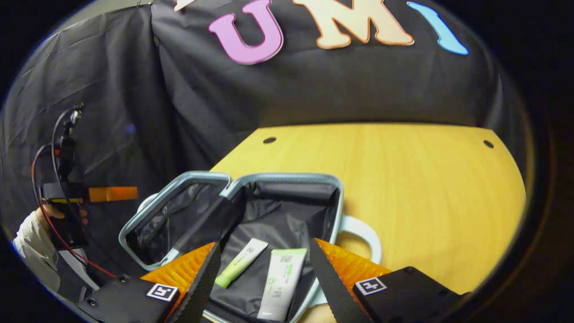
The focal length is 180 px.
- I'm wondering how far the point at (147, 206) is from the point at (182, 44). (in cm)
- 80.6cm
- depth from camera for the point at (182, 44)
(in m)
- 0.557m
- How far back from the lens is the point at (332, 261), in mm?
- 99mm
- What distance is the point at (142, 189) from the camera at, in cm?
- 68.7cm
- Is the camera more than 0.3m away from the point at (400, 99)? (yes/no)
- yes
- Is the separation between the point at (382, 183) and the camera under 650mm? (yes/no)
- yes
